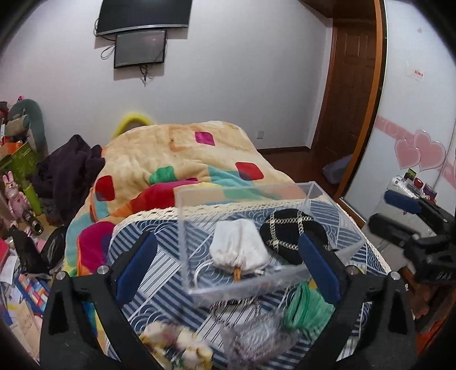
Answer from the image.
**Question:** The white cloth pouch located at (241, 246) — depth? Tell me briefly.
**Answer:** From the viewpoint of this photo, the white cloth pouch located at (241, 246) is 21.9cm away.

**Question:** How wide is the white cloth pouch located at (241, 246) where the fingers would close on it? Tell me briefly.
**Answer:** The breadth of the white cloth pouch located at (241, 246) is about 7.2cm.

